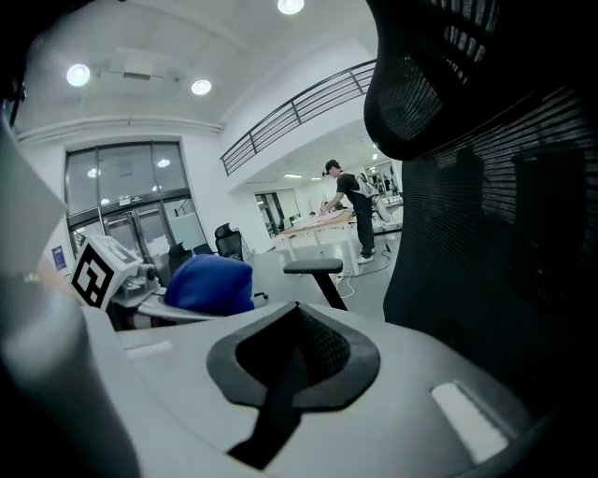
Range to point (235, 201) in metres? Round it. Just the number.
4.6
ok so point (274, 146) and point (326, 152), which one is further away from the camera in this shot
point (326, 152)
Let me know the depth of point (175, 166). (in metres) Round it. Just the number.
3.2
